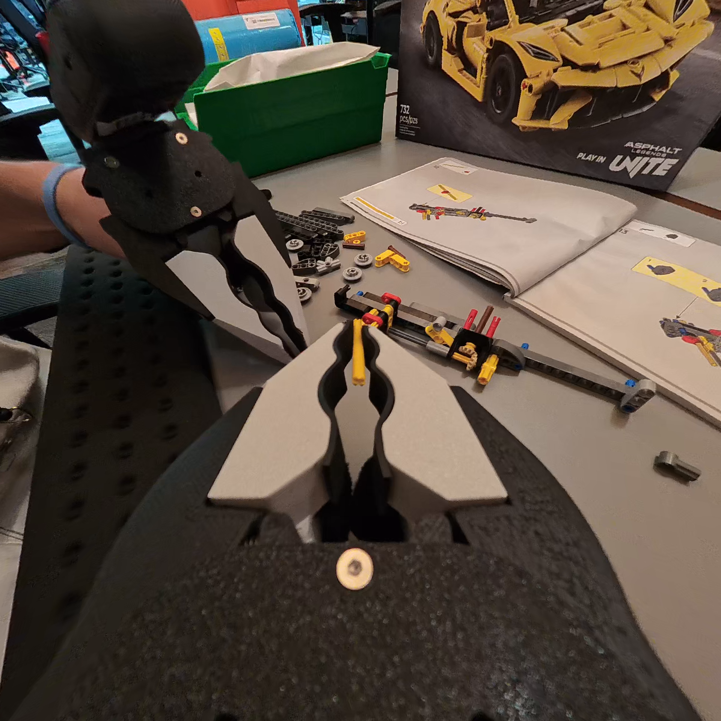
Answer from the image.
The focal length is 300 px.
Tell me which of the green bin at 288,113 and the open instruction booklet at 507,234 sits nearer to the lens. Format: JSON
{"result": "open instruction booklet"}
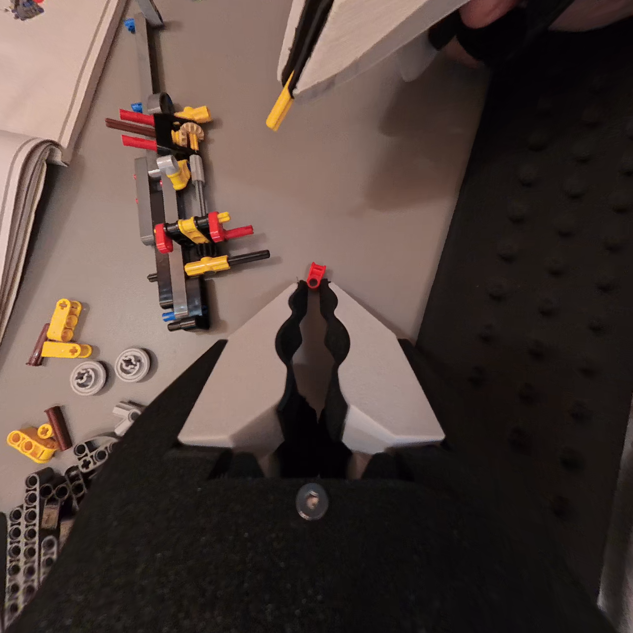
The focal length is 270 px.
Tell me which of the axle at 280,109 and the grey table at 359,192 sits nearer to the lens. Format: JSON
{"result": "axle"}
